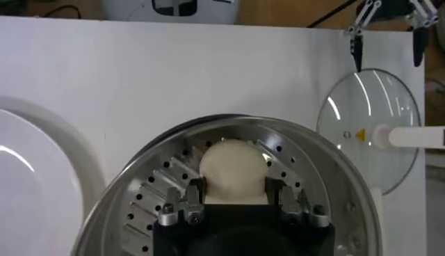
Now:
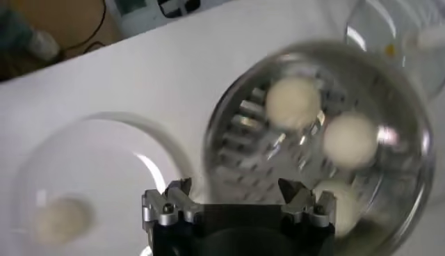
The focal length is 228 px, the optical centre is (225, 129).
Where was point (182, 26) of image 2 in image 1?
[158, 31]
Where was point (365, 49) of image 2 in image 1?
[339, 123]
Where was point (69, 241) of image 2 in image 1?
out of view
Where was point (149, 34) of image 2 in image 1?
[115, 26]
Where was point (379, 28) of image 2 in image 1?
[358, 106]
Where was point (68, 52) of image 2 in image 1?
[32, 5]
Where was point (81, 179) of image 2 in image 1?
out of view
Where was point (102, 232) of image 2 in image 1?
out of view
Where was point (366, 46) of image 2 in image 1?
[341, 120]
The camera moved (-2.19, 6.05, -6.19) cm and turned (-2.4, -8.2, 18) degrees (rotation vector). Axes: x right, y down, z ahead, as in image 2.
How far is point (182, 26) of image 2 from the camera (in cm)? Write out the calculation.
Same point in image 1: (158, 31)
Lens distortion: small
Corrected for the turn = (158, 31) rotated by (2.4, 8.2, -18) degrees = (163, 44)
Shift in x = 163 - 182 = -19 px
Pixels from centre = 163 - 225 = -62 px
Depth = (focal length · move right - pixels from centre · move ahead) / shift = (228 · (-2.19) - (-62) · (-6.19)) / (-19) = (-499.32 - 383.78) / (-19) = -883.1 / (-19) = 46.5 cm
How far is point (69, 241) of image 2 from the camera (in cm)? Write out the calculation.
Same point in image 1: out of view, so can't triangulate
Estimated depth ≈ 42.5 cm
